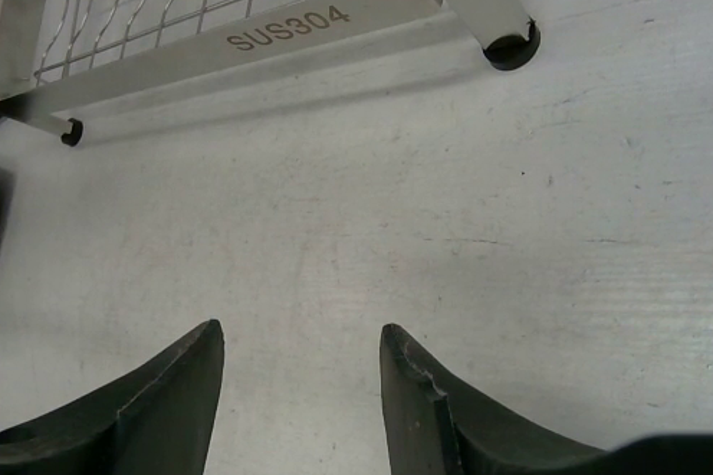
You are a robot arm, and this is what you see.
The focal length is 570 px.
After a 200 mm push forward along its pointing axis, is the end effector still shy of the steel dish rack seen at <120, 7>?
Yes.
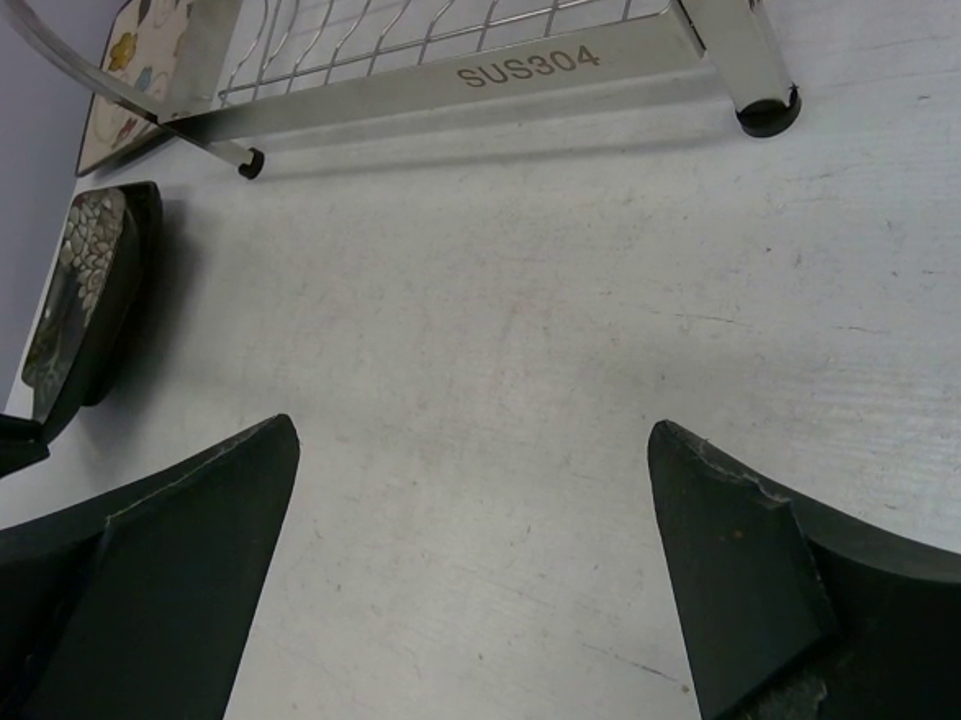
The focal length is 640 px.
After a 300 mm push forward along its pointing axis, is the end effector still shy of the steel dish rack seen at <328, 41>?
Yes.
